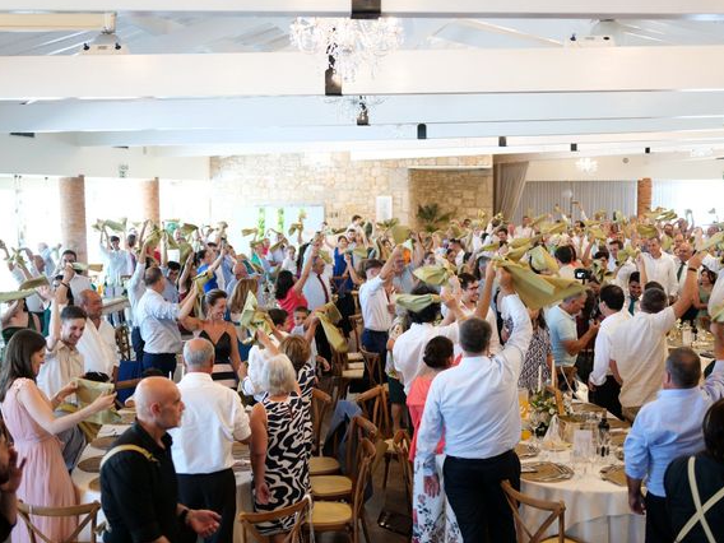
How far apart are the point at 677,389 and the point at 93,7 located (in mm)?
3177

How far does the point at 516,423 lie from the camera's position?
13.7 feet

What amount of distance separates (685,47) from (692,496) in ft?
13.1

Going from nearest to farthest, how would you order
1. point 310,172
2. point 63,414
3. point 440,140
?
point 63,414 → point 440,140 → point 310,172

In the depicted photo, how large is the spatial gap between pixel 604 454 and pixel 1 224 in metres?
12.0

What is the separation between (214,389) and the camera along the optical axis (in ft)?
13.7

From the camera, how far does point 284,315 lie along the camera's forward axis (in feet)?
19.7

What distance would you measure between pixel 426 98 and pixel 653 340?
390 centimetres

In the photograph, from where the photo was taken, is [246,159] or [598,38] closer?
[598,38]

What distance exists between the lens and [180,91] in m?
6.15

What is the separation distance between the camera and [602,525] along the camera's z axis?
424cm

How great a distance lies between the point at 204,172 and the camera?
21314mm

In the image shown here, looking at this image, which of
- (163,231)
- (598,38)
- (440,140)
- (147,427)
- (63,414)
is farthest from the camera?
(440,140)

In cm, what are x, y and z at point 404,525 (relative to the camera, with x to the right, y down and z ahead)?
(28, 168, 547)

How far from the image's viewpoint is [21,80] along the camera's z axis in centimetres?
628

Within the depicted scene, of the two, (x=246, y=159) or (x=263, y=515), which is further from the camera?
(x=246, y=159)

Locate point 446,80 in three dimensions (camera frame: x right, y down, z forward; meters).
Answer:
(0.63, -1.40, 6.11)

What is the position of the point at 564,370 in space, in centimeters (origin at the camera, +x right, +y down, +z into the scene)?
(157, 77, 639)

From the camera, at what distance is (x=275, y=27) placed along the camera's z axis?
1027 centimetres

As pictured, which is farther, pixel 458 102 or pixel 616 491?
pixel 458 102

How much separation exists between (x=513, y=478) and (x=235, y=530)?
1517 millimetres

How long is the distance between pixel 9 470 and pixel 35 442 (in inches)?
54.7

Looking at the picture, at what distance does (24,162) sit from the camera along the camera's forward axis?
12.5 metres
